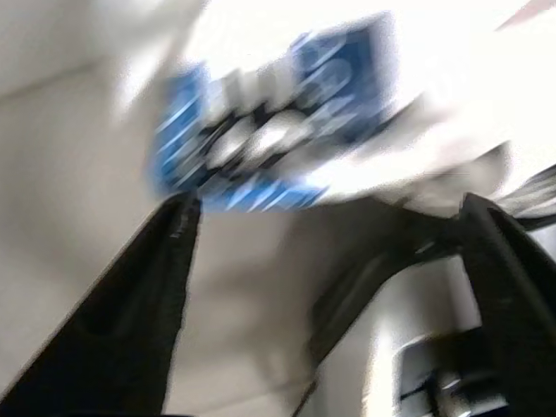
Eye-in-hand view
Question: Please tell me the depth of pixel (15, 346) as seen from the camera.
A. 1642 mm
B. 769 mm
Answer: B. 769 mm

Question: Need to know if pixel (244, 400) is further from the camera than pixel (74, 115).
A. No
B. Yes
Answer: B. Yes

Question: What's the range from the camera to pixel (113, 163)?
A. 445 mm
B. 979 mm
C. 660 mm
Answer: C. 660 mm

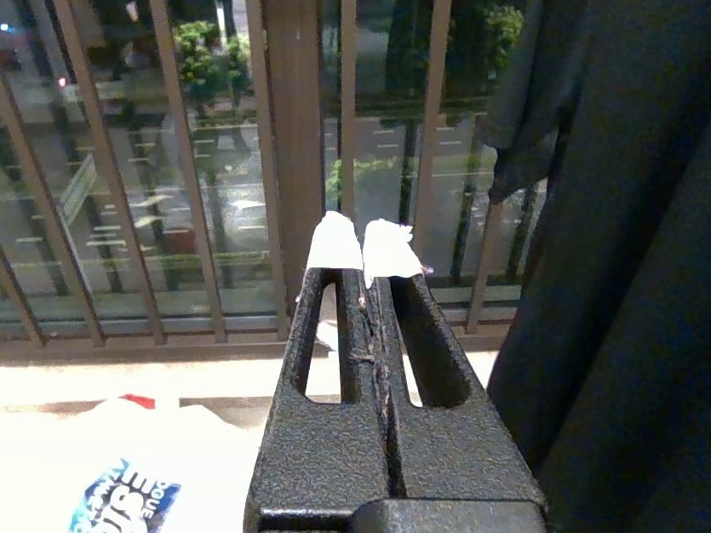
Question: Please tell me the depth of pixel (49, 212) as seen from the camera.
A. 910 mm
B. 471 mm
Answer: A. 910 mm

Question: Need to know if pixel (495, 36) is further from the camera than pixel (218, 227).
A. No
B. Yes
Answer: A. No

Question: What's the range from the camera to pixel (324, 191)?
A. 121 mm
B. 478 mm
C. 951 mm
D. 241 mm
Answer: C. 951 mm

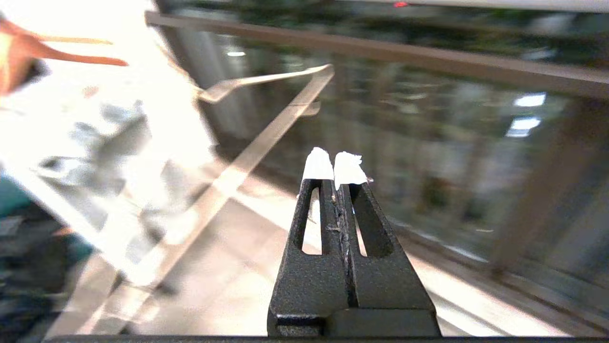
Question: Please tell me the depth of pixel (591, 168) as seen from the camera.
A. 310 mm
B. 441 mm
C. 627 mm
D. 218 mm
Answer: C. 627 mm

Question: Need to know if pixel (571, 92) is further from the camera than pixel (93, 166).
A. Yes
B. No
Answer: B. No

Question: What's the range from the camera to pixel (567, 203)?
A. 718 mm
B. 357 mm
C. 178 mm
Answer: A. 718 mm

